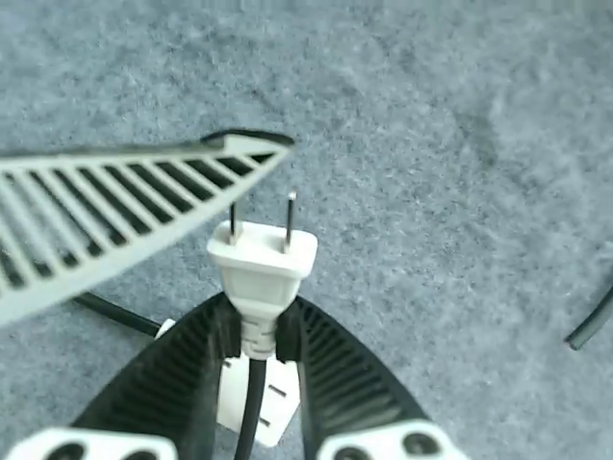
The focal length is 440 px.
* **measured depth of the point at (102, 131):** 0.19m
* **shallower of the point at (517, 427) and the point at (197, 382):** the point at (197, 382)
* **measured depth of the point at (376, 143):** 0.19m
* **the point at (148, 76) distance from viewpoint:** 0.19m
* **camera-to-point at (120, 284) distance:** 0.18m
